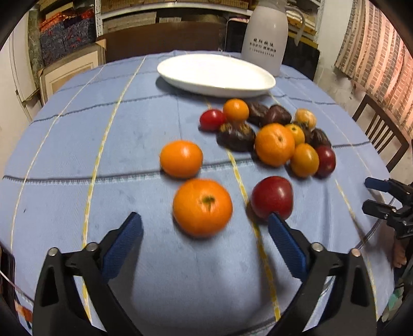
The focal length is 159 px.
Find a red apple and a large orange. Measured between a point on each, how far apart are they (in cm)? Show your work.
Red apple: at (272, 197), depth ≈ 11.4 cm
Large orange: at (203, 207), depth ≈ 10.2 cm
Offset across the image ≈ 5.4 cm
Depth offset = 11.4 − 10.2 = 1.2 cm
Total distance = √(offset across the image² + depth offset²) = √(5.4² + 1.2²) = 5.5 cm
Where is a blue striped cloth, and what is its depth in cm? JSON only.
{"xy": [78, 155], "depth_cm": 16.4}
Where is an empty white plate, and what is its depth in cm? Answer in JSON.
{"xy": [215, 75], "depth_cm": 33.0}
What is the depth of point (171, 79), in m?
0.23
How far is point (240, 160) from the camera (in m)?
0.18
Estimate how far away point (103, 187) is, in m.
0.14
